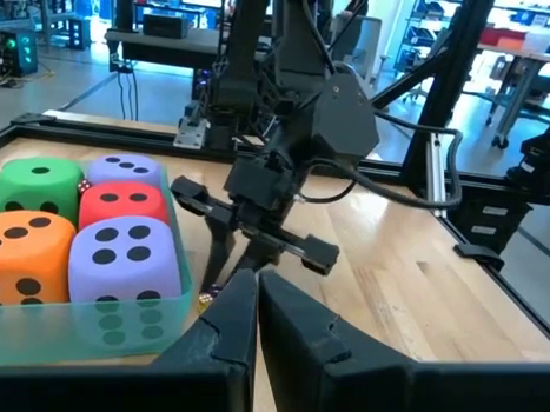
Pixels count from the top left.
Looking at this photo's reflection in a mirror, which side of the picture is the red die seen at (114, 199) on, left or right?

Right

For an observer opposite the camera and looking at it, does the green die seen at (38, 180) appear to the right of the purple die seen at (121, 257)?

Yes

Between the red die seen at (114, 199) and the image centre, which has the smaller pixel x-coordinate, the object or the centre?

The object

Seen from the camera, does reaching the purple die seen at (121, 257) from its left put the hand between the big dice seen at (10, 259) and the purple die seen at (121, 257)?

Yes

